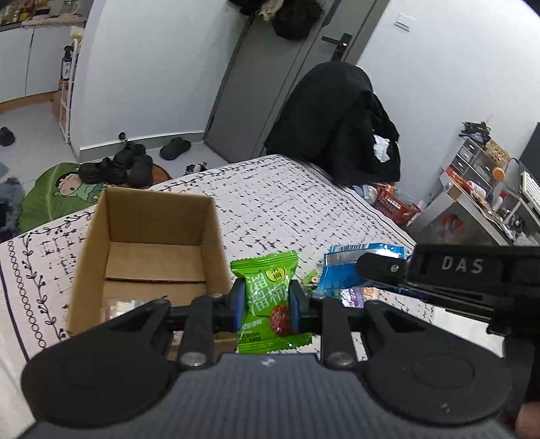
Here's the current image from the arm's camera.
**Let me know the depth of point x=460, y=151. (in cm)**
It's roughly 72.7 centimeters from the lens.

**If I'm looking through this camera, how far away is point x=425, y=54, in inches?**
Point x=425, y=54 sits about 29.9 inches away.

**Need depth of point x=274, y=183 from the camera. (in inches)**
24.0 inches or so.

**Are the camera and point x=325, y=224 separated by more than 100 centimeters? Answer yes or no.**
no

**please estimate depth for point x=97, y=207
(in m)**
Roughly 0.239 meters from the viewpoint.

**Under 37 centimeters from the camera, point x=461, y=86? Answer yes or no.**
no

